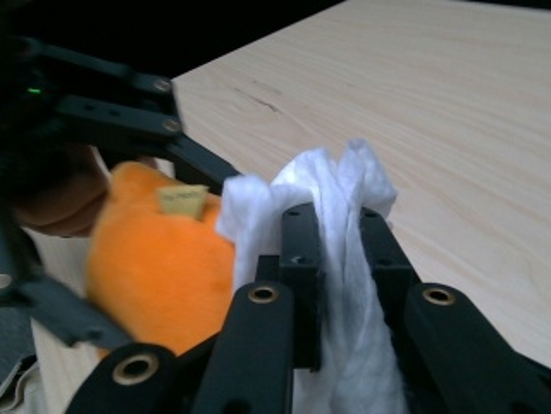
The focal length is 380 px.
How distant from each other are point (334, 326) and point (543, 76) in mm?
373

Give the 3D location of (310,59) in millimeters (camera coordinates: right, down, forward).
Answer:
(45, -185, 468)

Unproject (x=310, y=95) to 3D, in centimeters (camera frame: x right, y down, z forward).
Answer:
(3.8, -11.9, 39.8)

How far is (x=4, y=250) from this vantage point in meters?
0.123

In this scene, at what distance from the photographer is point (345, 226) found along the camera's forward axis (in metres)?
0.091

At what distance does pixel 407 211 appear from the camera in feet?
0.822

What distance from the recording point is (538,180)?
0.244 m

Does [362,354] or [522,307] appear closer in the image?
[362,354]

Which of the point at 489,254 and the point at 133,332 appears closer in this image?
the point at 133,332

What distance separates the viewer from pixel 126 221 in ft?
0.375

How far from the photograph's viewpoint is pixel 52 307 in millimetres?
120

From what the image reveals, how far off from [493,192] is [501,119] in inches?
3.53

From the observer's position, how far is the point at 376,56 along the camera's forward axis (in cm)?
43.5

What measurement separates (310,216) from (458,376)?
50 mm

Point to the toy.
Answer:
[154, 259]

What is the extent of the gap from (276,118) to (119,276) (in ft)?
0.939

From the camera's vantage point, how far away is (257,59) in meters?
0.505

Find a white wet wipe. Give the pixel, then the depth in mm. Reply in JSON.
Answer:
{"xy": [331, 250], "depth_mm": 87}

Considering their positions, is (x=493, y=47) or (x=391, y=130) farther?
(x=493, y=47)
